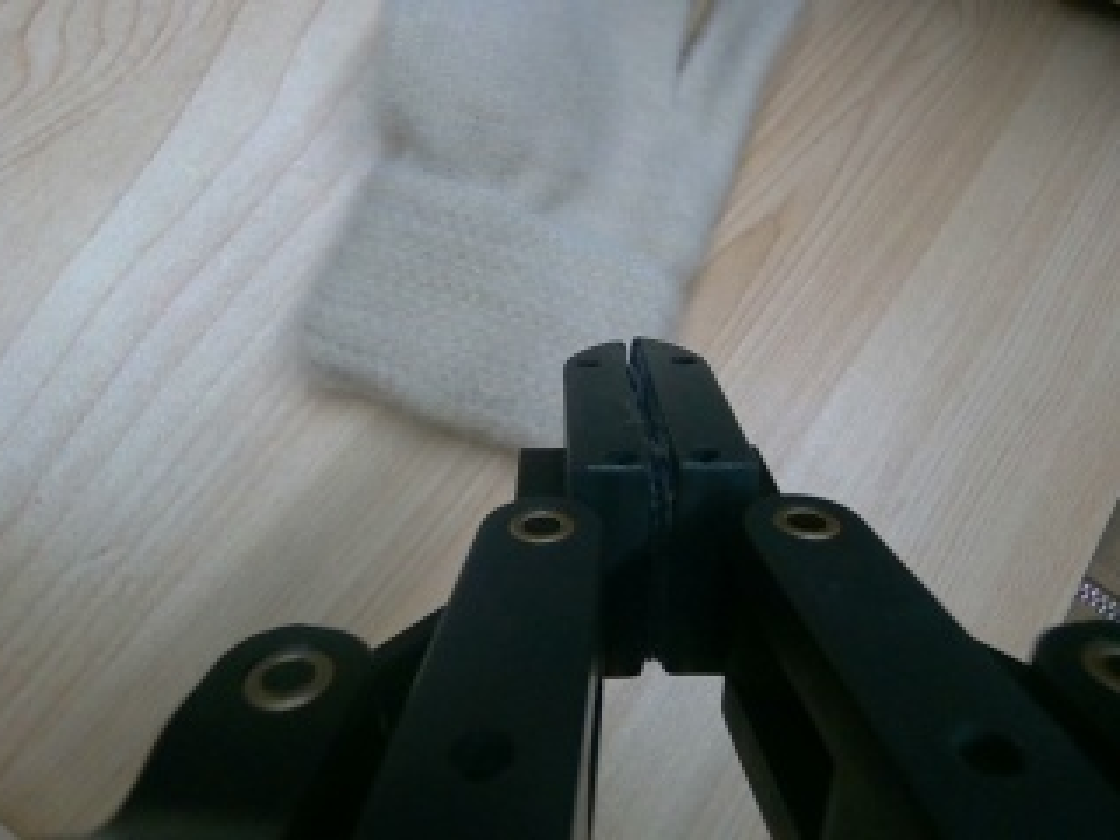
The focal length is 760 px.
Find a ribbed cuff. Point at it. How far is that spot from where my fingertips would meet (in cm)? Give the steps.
Where the fingertips would meet: pixel (645, 433), depth ≈ 11.2 cm
Ribbed cuff: pixel (512, 299), depth ≈ 16.4 cm
Ahead = object depth − fingertip depth = 16.4 − 11.2 = 5.2 cm
Right of the fingertips ≈ -2.4 cm
Down from the fingertips ≈ -2.8 cm
Distance = √(ahead² + right² + down²) = √(5.2² + (-2.4)² + (-2.8)²) = 6.4 cm
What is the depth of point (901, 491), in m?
0.19
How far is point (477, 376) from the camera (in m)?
0.16
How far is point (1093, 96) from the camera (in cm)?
23.9
